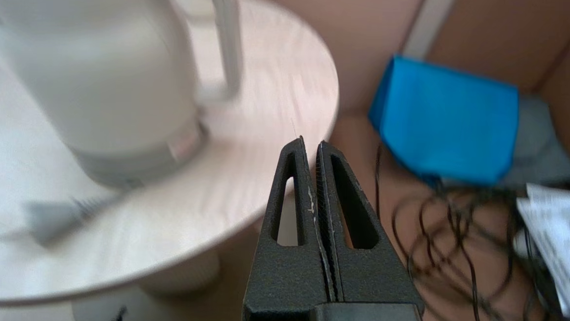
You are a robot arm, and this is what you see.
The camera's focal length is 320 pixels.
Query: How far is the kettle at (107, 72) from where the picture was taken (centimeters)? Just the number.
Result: 21.8
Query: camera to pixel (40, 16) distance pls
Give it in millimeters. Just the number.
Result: 185
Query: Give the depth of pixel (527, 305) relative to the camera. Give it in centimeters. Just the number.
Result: 51.9
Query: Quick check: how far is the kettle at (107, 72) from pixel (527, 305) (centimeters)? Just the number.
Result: 68.0
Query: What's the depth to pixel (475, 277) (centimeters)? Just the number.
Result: 55.4
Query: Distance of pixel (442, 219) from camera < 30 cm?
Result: nope
